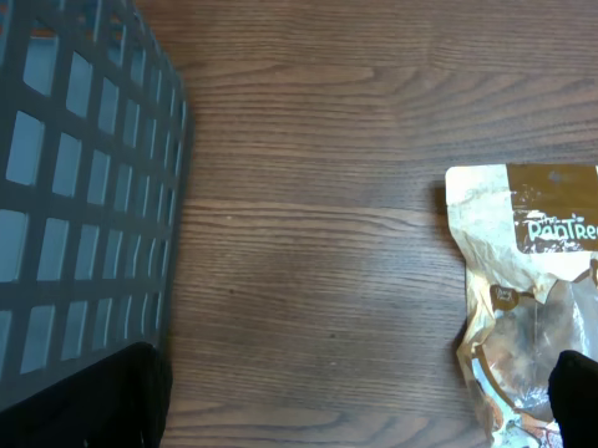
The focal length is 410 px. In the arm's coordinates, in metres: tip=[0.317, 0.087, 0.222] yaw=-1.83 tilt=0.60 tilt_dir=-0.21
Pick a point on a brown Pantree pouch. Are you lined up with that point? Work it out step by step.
Brown Pantree pouch: at (545, 218)
Where the gripper would land if lowered straight down: (363, 309)
Gap right in the picture ≈ 0.123 m
Gap up in the picture ≈ 0.066 m
Picture right, in the arm's axes = (cos(yaw), sin(yaw)) = (cos(-1.83), sin(-1.83)) = (-0.256, -0.967)
Picture up, in the arm's axes = (-sin(yaw), cos(yaw)) = (0.967, -0.256)
Move = gap right * picture right + gap up * picture up = 0.123 * (-0.256, -0.967) + 0.066 * (0.967, -0.256) = (0.032, -0.136) m
New position = tip + move = (0.317, 0.087) + (0.032, -0.136) = (0.349, -0.049) m
Length of the move = sqrt(0.032^2 + (-0.136)^2) = 0.140 m
Lined up (within 0.02 m)? 0.140 >= 0.02, so no
